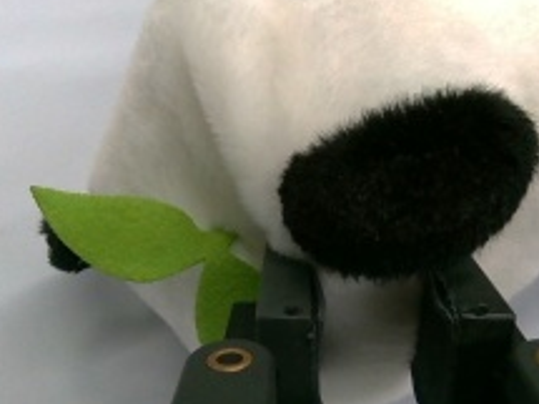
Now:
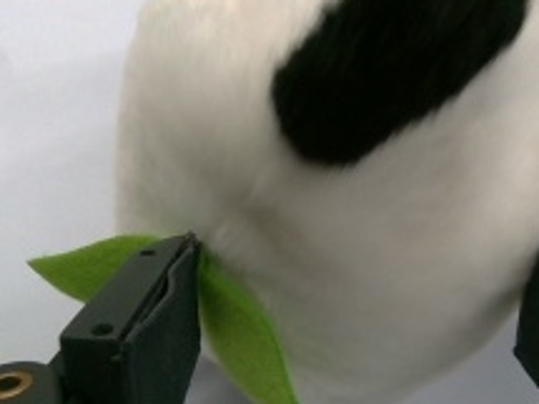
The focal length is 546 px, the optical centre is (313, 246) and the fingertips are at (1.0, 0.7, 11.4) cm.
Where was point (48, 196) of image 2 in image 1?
[25, 113]
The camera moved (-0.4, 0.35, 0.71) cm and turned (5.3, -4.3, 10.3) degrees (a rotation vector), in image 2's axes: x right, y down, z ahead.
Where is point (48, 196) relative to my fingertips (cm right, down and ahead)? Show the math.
Same point in image 1: (25, 113)
Lens distortion: too large to triangulate
Depth ≈ 20.7 cm
Right of the camera = (x - centre x) * depth / focal length = (48 - 313) * 20.7 / 546 = -10.0 cm
Down from the camera = (y - centre y) * depth / focal length = (196 - 246) * 20.7 / 546 = -1.9 cm
Offset = (right, down, depth) - fingertips = (-10.0, -1.9, 20.7) - (1.0, 0.7, 11.4) = (-11.0, -2.6, 9.3) cm
If I closed now, would that point be between the fingertips? no
